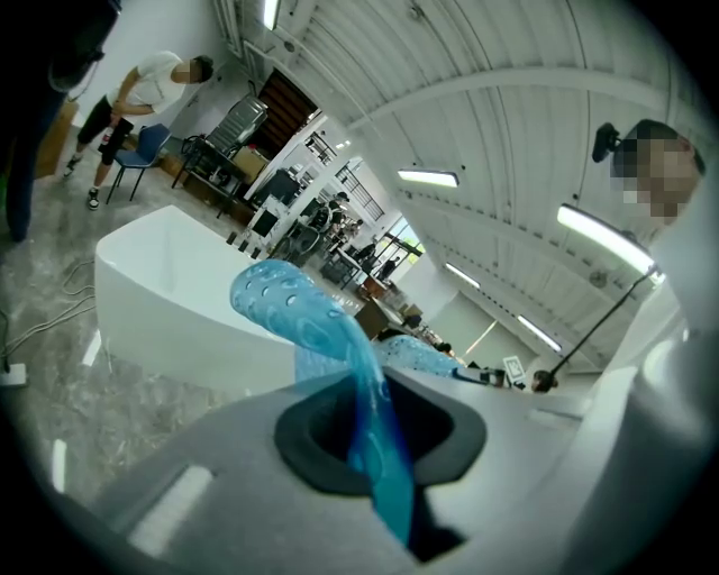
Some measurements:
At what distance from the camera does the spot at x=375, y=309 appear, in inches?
88.2in.

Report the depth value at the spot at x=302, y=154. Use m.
3.858m.

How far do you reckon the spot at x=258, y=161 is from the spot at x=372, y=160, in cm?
232.0cm.

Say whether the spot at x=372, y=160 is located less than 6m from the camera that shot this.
Yes.

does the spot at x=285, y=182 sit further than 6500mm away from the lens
No.

